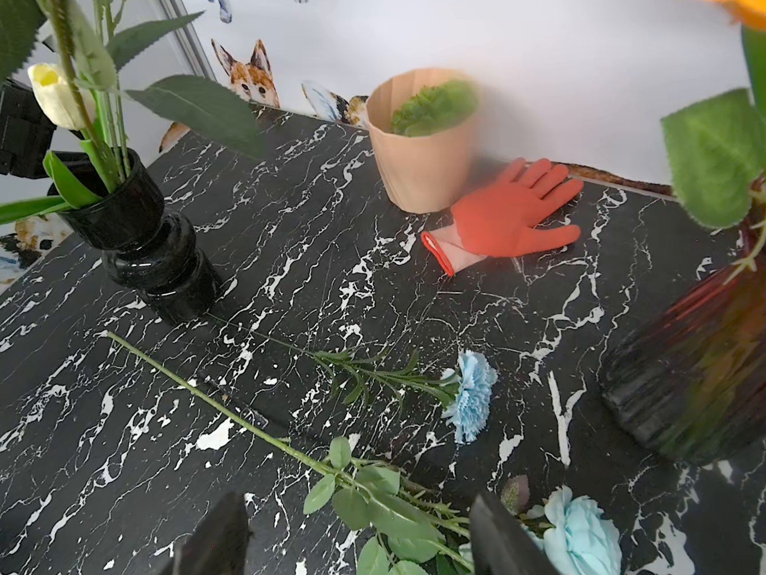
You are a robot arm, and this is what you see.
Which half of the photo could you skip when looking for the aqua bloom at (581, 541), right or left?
Left
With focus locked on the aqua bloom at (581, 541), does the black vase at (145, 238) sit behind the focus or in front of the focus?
Behind the focus
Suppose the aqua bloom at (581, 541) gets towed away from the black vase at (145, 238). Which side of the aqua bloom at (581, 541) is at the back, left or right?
Left
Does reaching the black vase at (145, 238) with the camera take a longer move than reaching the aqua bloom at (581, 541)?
Yes
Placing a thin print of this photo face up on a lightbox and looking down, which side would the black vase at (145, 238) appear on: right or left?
Left
